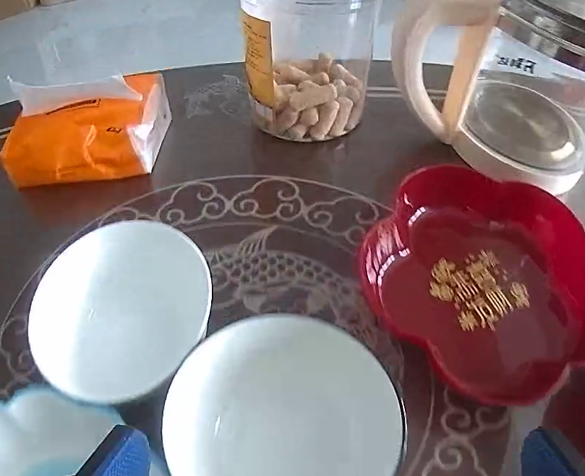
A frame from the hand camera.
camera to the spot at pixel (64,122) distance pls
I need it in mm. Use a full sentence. The camera sees the spot at pixel (64,122) at a depth of 335 mm.
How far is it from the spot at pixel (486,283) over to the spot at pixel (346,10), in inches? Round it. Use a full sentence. A straight line from the spot at pixel (486,283) to the spot at pixel (346,10) would be 9 in long.
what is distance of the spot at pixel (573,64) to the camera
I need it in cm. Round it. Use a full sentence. From where the picture was taken, the spot at pixel (573,64) is about 26 cm away.
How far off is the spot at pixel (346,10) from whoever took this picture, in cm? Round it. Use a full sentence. Seen from the camera, the spot at pixel (346,10) lies at a depth of 30 cm.
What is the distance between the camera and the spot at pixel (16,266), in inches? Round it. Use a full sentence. The spot at pixel (16,266) appears at a camera distance of 12 in.
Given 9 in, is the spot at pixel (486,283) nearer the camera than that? no
